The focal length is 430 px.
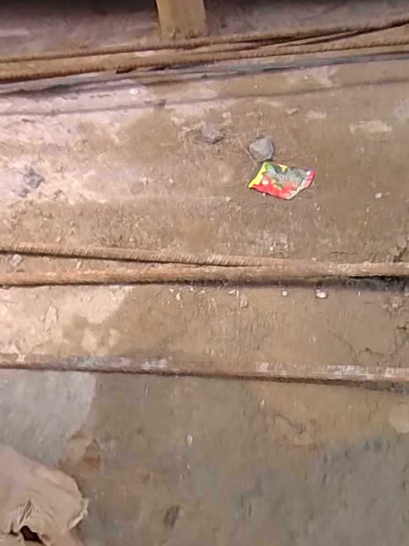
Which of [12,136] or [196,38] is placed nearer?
[12,136]

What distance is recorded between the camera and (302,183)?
0.521 m

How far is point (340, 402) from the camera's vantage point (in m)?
0.370

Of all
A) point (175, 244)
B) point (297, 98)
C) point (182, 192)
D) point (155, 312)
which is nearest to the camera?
point (155, 312)

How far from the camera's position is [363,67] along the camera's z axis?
0.615 metres

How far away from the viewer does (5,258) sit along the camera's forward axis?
479mm

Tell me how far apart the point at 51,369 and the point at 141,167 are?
0.285m

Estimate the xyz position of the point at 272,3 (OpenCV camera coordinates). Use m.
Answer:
(0.128, -0.506, 0.799)

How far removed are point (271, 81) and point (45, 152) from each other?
34.7cm

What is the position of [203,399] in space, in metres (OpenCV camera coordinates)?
(-0.001, 0.110, 0.369)

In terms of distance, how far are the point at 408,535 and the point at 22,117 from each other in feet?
2.219

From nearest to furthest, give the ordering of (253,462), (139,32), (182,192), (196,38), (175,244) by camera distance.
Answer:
(253,462) → (175,244) → (182,192) → (196,38) → (139,32)

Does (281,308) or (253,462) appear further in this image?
(281,308)

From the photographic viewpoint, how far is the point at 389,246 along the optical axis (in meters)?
0.456

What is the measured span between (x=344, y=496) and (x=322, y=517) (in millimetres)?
24

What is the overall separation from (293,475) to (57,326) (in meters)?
0.256

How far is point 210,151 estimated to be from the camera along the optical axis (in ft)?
1.862

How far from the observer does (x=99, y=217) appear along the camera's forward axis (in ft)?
1.648

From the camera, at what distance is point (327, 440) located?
1.148ft

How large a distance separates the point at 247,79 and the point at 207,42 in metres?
0.094

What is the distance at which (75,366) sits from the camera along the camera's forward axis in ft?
1.252

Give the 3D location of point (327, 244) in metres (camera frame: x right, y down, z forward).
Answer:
(0.133, -0.031, 0.458)

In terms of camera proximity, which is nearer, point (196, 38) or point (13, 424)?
point (13, 424)
